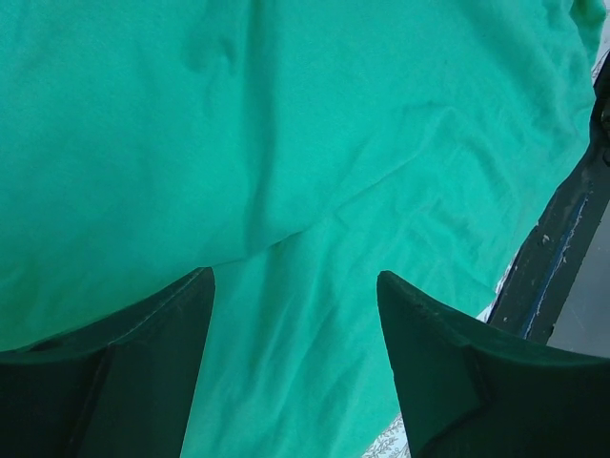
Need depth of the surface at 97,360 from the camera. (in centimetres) 6.6
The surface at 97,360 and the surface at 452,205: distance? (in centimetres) 25.6
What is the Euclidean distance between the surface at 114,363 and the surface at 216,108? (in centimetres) 13.2
